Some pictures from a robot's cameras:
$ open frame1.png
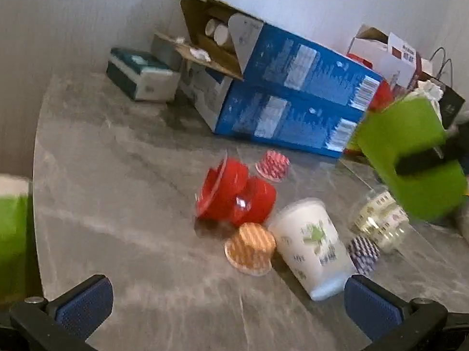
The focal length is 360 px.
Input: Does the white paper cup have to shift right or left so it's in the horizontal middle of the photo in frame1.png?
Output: Left
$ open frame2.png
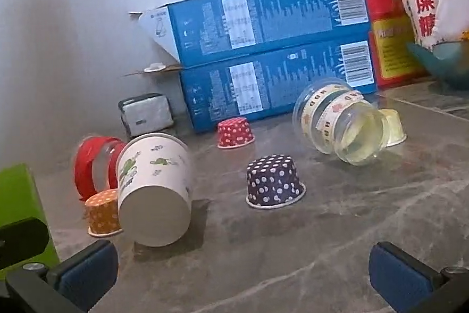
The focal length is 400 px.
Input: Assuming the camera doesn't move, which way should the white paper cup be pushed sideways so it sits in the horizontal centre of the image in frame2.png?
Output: Right
